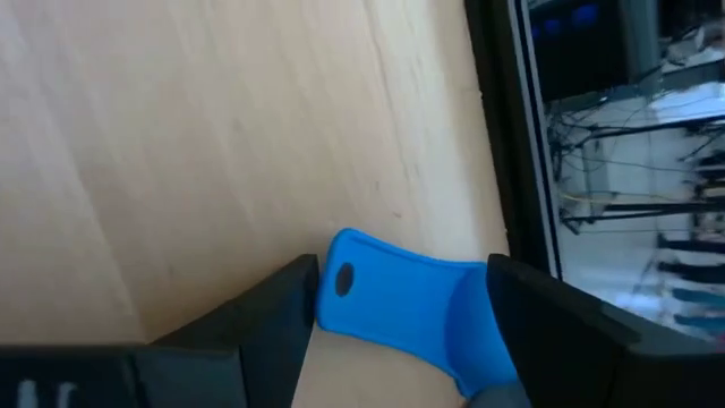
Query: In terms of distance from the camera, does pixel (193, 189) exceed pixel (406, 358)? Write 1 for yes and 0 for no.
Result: 0
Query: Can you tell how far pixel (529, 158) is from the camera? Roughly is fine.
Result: 17 cm.
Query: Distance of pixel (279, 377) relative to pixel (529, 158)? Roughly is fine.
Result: 15 cm.
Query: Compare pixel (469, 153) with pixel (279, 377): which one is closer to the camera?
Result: Pixel (279, 377).
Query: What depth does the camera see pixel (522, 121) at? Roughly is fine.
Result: 17 cm.
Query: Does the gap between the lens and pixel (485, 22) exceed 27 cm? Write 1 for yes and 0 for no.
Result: 0
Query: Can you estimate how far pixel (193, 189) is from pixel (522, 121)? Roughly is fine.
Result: 14 cm.
